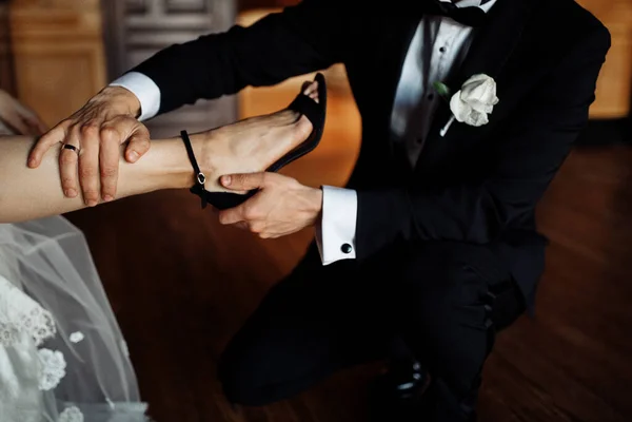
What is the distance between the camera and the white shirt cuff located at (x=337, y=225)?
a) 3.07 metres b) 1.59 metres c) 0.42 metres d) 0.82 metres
b)
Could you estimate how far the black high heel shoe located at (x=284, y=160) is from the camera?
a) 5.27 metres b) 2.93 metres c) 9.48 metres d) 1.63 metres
d)
